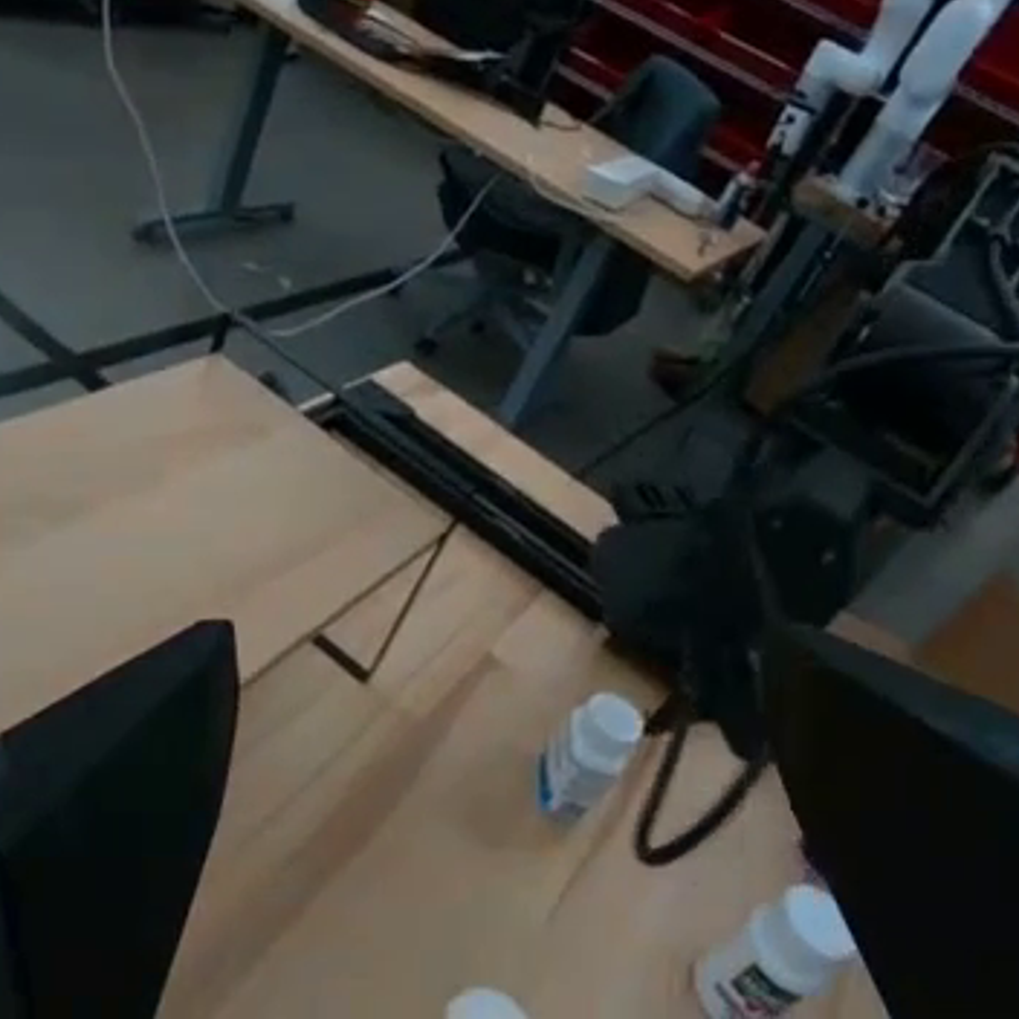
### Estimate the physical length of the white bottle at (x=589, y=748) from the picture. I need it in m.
0.095

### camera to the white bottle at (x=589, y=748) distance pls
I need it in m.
0.596

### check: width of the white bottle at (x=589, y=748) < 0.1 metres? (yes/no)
Yes

